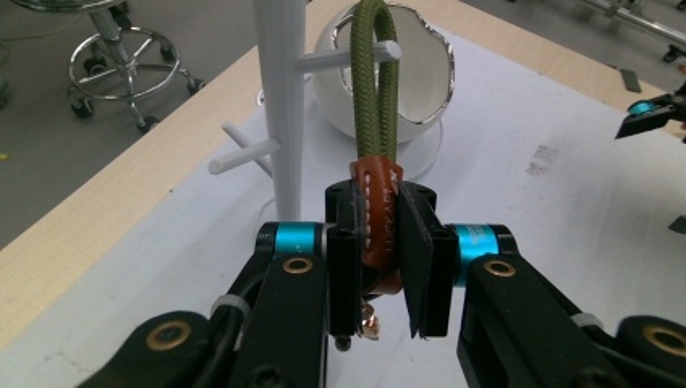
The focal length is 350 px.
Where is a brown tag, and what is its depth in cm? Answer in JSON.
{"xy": [374, 172], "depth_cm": 11.3}
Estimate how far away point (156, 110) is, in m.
1.164
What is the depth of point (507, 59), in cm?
46.9
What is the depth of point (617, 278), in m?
0.324
